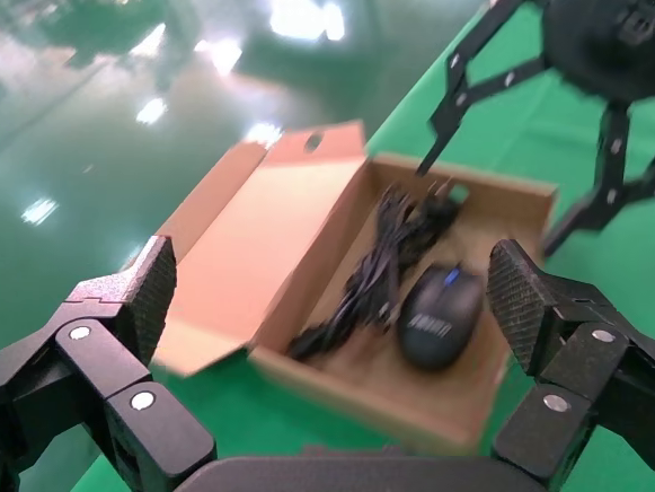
Prompt: What's the overall length of the mouse at (442,305)? Reply in plain English.
Response: close to 3.4 inches

Prompt: how far the box at (270,227) from the mouse at (442,305)
Reply in plain English.
Response: Approximately 8.2 inches.

Prompt: Which is at less depth: the box at (270,227) or the mouse at (442,305)? Reply in plain English.
Response: Should be the mouse.

Prompt: Can you estimate how wide the mouse at (442,305) actually is? Reply in plain English.
Response: Looks like 2.2 inches.

